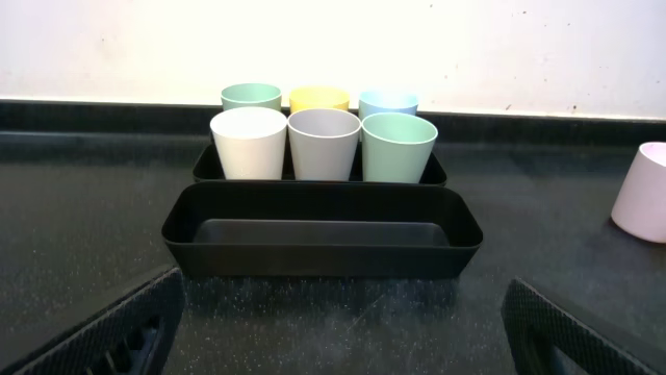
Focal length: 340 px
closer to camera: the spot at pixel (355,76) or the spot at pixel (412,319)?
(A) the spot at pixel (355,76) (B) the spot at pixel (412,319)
(B)

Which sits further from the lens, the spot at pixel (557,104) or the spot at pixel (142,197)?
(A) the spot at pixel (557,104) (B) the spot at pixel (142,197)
(A)

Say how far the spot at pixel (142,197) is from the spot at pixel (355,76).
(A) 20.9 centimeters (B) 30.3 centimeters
(B)

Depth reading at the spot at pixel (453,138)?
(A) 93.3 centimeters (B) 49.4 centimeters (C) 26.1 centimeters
(B)

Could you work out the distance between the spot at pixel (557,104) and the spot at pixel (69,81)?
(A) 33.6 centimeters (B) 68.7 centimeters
(B)

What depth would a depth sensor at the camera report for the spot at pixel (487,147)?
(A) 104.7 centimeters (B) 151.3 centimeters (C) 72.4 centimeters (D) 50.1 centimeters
(D)

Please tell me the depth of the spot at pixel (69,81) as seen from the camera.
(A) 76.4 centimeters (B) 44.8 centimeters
(B)

